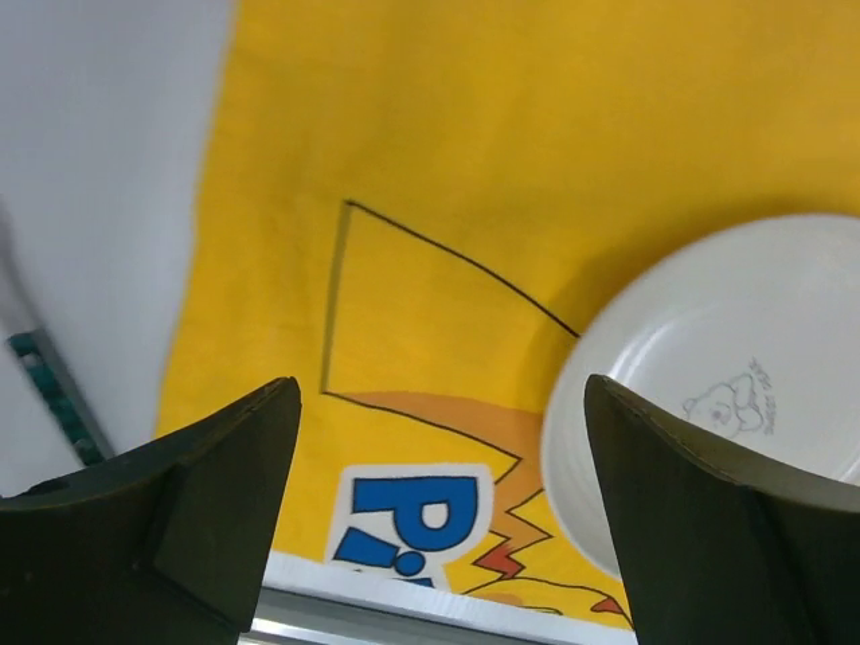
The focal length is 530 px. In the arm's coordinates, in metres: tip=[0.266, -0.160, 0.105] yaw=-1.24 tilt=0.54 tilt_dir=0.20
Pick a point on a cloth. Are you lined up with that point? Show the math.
Cloth: at (440, 178)
Where the gripper would land: (425, 300)
Offset right in the image ≈ 0.006 m
Offset up in the image ≈ 0.053 m
Image right, in the arm's axes = (cos(yaw), sin(yaw)) = (cos(-1.24), sin(-1.24)) = (0.325, -0.946)
Image up, in the arm's axes = (-sin(yaw), cos(yaw)) = (0.946, 0.325)
Move = offset right · image right + offset up · image up = 0.006 · (0.325, -0.946) + 0.053 · (0.946, 0.325) = (0.052, 0.012) m
New position = tip + move = (0.266, -0.160) + (0.052, 0.012) = (0.318, -0.148) m
Length of the move = √(0.052² + 0.012²) = 0.053 m
Lined up (within 0.02 m)? 0.053 ≥ 0.02, so no
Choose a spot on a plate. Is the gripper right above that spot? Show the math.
Plate: at (735, 335)
Where the gripper would land: (425, 300)
Offset right in the image ≈ 0.144 m
Offset up in the image ≈ -0.019 m
Image right, in the arm's axes = (cos(yaw), sin(yaw)) = (cos(-1.24), sin(-1.24)) = (0.325, -0.946)
Image up, in the arm's axes = (-sin(yaw), cos(yaw)) = (0.946, 0.325)
Move = offset right · image right + offset up · image up = 0.144 · (0.325, -0.946) + (-0.019) · (0.946, 0.325) = (0.029, -0.142) m
New position = tip + move = (0.266, -0.160) + (0.029, -0.142) = (0.295, -0.302) m
Length of the move = √(0.029² + (-0.142)²) = 0.145 m
Lined up (within 0.02 m)? 0.145 ≥ 0.02, so no
